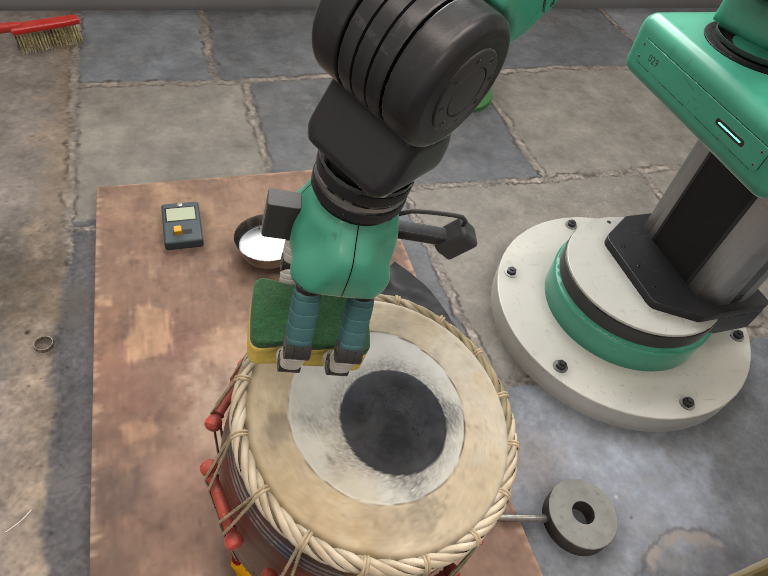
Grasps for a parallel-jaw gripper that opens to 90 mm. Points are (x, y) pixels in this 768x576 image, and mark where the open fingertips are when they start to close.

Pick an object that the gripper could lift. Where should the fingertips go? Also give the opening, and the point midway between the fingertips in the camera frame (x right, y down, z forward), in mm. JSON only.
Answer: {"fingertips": [[158, 229], [206, 224]], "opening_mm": 90, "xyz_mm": [-387, -116, 1133]}

